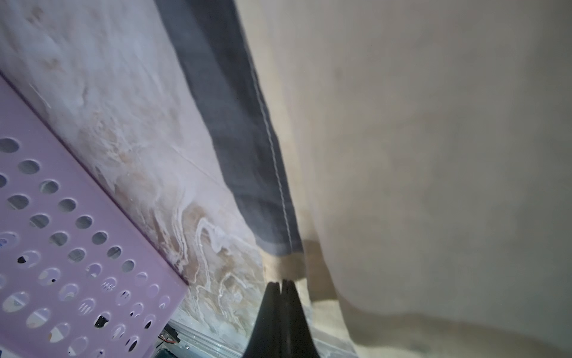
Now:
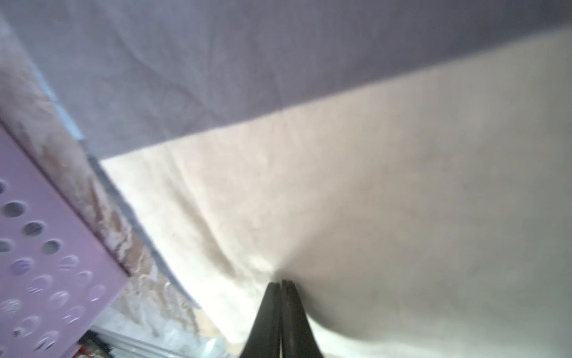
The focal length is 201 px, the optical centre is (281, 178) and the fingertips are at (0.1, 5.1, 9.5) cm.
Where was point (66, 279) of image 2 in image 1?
[141, 292]
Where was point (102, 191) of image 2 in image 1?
[161, 220]
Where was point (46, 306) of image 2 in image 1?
[129, 315]
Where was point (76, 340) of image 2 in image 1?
[157, 335]
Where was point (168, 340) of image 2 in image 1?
[222, 336]
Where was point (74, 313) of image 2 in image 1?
[150, 319]
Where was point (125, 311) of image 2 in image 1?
[186, 309]
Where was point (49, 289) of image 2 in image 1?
[130, 301]
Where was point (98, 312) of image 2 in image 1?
[168, 316]
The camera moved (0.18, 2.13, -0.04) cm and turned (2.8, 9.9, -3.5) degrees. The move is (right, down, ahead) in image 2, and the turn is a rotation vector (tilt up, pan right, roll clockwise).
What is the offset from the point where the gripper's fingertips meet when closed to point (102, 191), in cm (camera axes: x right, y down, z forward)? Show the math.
Same point in image 1: (161, 220)
Lens distortion: small
Without the rotation = (161, 220) rotated by (-2.8, -9.9, 3.5) degrees = (103, 227)
Parallax in y = 227 - 191 = 36 px
Pixels from centre = 227 - 178 = 49 px
Depth = (focal length * move down - pixels from centre * move ahead) / parallax = (201 * 2.13 - 49 * (-0.04)) / 36 = (428.13 - (-1.96)) / 36 = 430.09 / 36 = 11.9 cm
Right of the camera = (x - centre x) * depth / focal length = (102 - 281) * 11.9 / 201 = -10.6 cm
Down from the camera = (y - centre y) * depth / focal length = (191 - 178) * 11.9 / 201 = 0.8 cm
From the fingertips = (right, down, depth) - fingertips = (-10.6, 0.8, 11.9) - (0.1, 5.1, 9.5) = (-10.7, -4.3, 2.4) cm
Would closing now pinch that exact spot? no
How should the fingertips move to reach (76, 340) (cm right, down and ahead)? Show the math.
Same point in image 1: (157, 335)
Lens distortion: small, but non-square pixels can throw off triangulation
Depth by eye ~ 14.0 cm
Right of the camera ~ -14.4 cm
Down from the camera ~ 10.6 cm
From the fingertips = (right, down, depth) - fingertips = (-14.4, 10.6, 14.0) - (0.1, 5.1, 9.5) = (-14.5, 5.5, 4.5) cm
Would closing now pinch that exact spot? no
